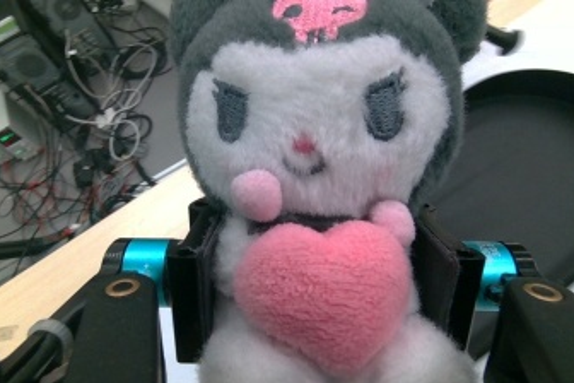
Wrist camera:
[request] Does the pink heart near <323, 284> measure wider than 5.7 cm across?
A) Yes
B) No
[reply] B)
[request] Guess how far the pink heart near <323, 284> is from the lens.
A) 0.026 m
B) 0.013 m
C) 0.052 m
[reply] C)
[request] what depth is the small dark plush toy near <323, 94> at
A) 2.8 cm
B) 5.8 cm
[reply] B)
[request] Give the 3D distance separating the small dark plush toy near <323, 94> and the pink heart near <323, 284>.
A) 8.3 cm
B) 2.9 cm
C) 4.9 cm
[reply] B)
